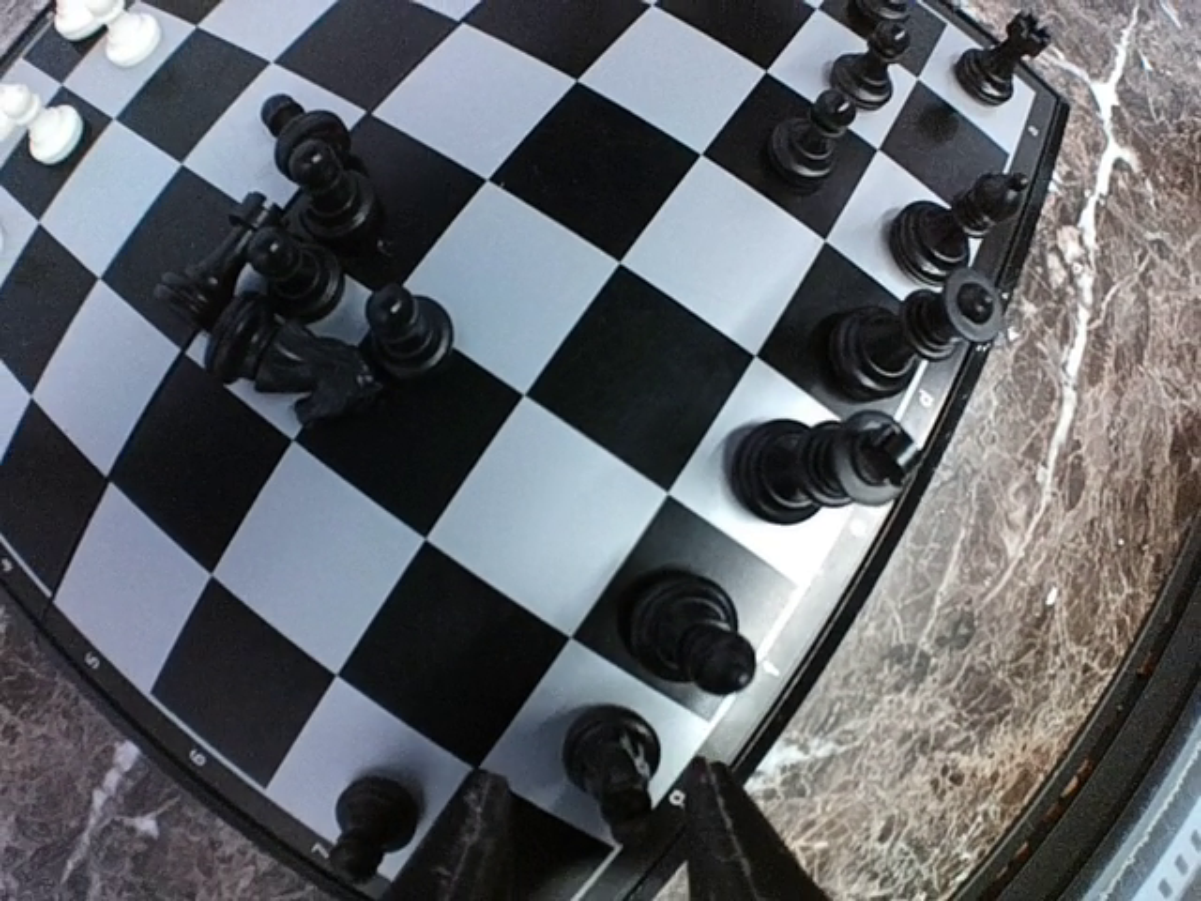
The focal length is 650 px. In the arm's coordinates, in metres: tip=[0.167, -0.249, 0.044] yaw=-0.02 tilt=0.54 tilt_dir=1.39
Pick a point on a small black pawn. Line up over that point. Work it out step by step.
Small black pawn: at (610, 746)
Going straight down, the gripper lands at: (598, 789)
Error right in the picture ≈ 0.003 m
Error up in the picture ≈ 0.005 m
Picture right, in the arm's axes = (cos(yaw), sin(yaw)) = (cos(-0.02), sin(-0.02)) = (1.000, -0.020)
Picture up, in the arm's axes = (-sin(yaw), cos(yaw)) = (0.020, 1.000)
Move = error right × picture right + error up × picture up = 0.003 × (1.000, -0.020) + 0.005 × (0.020, 1.000) = (0.003, 0.005) m
New position = tip + move = (0.167, -0.249) + (0.003, 0.005) = (0.170, -0.244) m
Length of the move = √(0.003² + 0.005²) = 0.006 m
Already lined up (within 0.02 m)? 0.006 < 0.02, so yes
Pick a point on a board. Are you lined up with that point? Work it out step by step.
Board: at (306, 610)
Going straight down, the gripper lands at: (598, 789)
Error right in the picture ≈ -0.053 m
Error up in the picture ≈ 0.028 m
Picture right, in the arm's axes = (cos(yaw), sin(yaw)) = (cos(-0.02), sin(-0.02)) = (1.000, -0.020)
Picture up, in the arm's axes = (-sin(yaw), cos(yaw)) = (0.020, 1.000)
Move = error right × picture right + error up × picture up = -0.053 × (1.000, -0.020) + 0.028 × (0.020, 1.000) = (-0.052, 0.029) m
New position = tip + move = (0.167, -0.249) + (-0.052, 0.029) = (0.115, -0.220) m
Length of the move = √((-0.052)² + 0.029²) = 0.060 m
Lined up (within 0.02 m)? 0.060 ≥ 0.02, so no
